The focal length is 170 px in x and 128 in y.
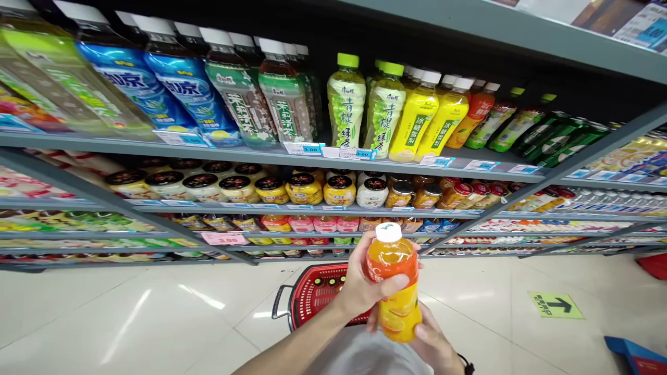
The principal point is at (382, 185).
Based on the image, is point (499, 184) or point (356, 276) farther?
point (499, 184)

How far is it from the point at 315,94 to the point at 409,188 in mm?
410

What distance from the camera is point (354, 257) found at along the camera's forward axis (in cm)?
22.5

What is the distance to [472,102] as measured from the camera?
417 mm

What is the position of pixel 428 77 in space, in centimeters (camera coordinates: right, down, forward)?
(7.5, -23.5, 27.1)

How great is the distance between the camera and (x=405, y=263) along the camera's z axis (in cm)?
19.7

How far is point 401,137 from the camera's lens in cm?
34.3

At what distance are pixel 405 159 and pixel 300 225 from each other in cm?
58.6

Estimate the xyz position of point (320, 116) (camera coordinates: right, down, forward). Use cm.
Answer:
(-16.0, -23.6, 42.7)

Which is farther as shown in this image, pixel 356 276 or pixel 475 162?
pixel 475 162

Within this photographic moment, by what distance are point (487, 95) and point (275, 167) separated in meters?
0.705

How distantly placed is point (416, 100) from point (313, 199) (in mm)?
464

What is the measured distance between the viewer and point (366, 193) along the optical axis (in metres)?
0.529

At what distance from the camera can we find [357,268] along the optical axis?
21.6 centimetres

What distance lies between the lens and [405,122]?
31.7cm

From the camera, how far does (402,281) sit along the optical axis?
176mm

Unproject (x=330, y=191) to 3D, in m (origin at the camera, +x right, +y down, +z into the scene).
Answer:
(-0.161, 0.025, 0.513)

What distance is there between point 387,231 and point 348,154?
9.67 inches

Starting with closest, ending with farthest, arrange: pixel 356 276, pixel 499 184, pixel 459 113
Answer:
pixel 356 276 < pixel 459 113 < pixel 499 184

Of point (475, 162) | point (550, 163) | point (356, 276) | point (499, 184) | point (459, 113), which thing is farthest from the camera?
point (499, 184)

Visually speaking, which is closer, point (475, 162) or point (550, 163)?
point (475, 162)

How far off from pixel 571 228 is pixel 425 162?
130.5 centimetres

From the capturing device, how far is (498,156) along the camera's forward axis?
0.558 meters
